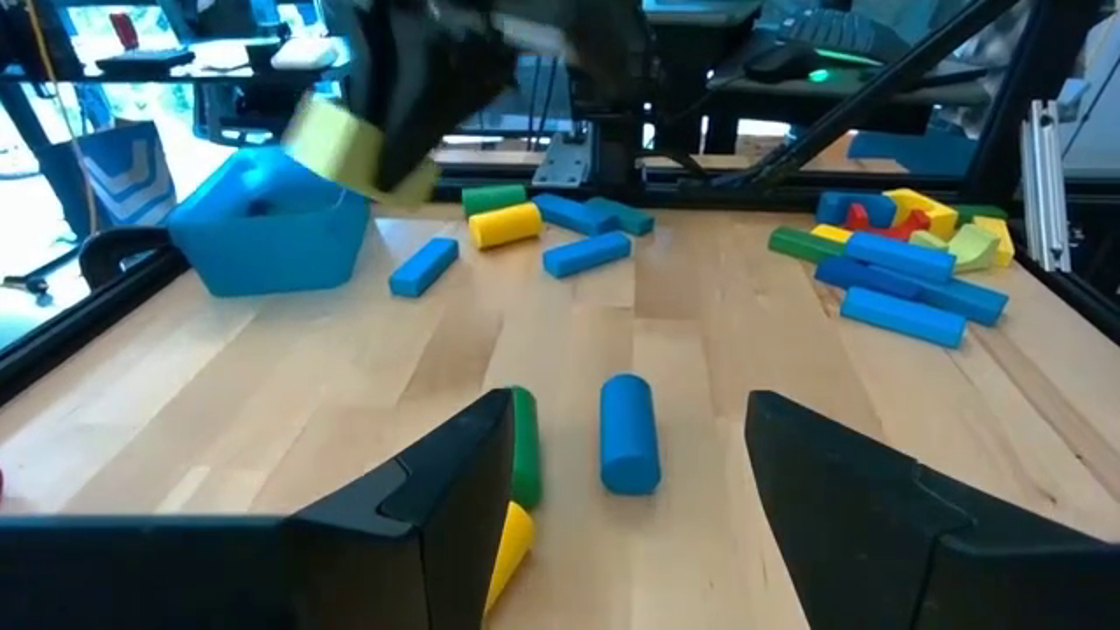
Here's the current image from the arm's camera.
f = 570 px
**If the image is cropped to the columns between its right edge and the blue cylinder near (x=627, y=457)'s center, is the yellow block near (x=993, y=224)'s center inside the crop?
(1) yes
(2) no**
1

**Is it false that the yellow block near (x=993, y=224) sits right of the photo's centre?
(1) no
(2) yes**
1

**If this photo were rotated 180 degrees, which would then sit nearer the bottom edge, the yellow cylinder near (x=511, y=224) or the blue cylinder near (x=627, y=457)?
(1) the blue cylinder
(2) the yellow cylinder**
2

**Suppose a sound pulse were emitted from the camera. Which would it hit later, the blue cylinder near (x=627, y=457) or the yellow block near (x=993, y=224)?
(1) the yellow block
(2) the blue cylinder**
1

